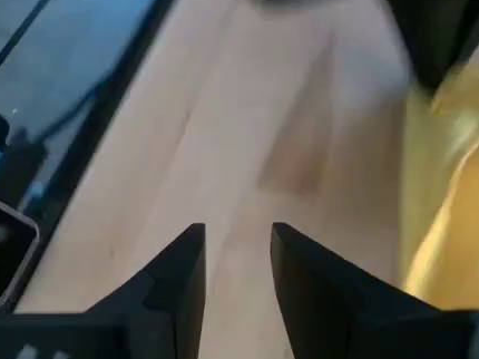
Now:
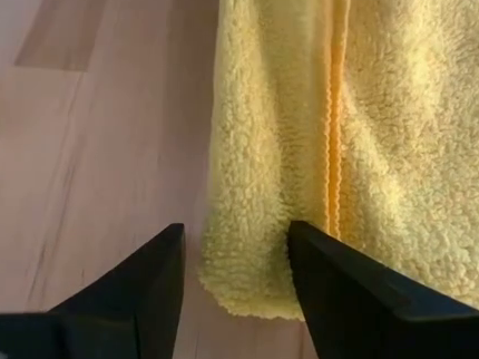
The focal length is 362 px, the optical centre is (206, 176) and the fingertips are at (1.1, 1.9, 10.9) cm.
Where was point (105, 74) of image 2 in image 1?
[325, 202]
